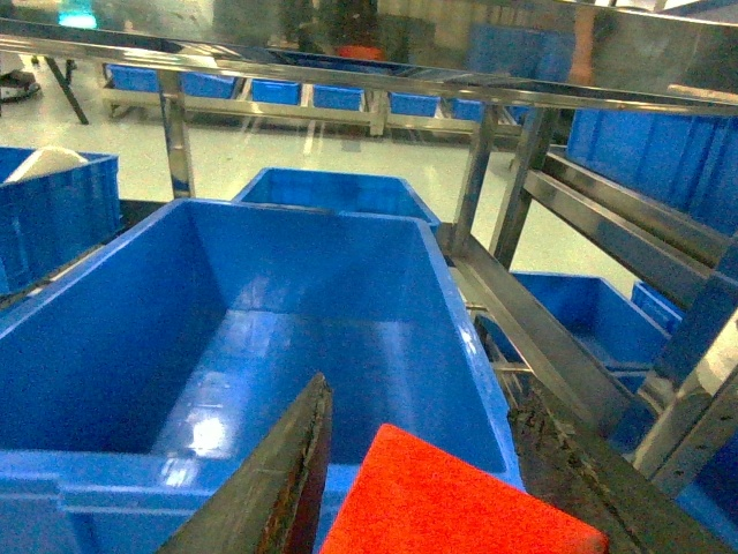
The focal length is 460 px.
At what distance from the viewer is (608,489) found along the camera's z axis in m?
0.067

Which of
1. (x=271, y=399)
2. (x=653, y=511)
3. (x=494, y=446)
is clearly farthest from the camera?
(x=271, y=399)

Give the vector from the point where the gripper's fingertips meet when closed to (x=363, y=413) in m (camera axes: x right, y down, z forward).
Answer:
(-0.028, 0.125, 0.435)

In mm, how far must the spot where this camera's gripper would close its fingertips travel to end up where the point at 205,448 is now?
432

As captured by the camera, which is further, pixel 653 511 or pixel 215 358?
pixel 215 358

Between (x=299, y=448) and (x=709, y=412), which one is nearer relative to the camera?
(x=299, y=448)

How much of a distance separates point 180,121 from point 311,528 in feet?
3.350

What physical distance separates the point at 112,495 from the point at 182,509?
3.2 centimetres

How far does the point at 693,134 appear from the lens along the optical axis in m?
0.748

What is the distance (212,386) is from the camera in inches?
21.61

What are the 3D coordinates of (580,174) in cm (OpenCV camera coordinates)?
(38.6, -21.7, 89.0)

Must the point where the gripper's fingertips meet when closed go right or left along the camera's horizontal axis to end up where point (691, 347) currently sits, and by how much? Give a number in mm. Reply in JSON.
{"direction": "right", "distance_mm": 266}

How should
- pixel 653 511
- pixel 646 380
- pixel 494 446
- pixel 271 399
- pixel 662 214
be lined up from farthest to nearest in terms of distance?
1. pixel 662 214
2. pixel 271 399
3. pixel 646 380
4. pixel 494 446
5. pixel 653 511

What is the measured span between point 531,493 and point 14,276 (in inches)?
33.56

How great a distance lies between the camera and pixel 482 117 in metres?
0.994

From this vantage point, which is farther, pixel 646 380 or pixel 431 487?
pixel 646 380

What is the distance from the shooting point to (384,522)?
68 millimetres

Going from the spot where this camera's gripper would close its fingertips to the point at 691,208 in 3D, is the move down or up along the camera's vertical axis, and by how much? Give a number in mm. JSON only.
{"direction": "up", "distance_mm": 149}

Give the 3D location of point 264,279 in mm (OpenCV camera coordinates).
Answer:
(-175, -11, 696)

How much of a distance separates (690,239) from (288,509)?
722mm

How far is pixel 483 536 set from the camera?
0.067 meters

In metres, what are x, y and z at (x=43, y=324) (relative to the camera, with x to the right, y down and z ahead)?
(-0.258, 0.029, 0.349)

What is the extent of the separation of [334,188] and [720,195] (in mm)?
733

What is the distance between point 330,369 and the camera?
60.5cm

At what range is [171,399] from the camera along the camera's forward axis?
516 millimetres

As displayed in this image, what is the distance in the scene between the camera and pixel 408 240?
67.7 centimetres

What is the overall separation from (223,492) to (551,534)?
0.174ft
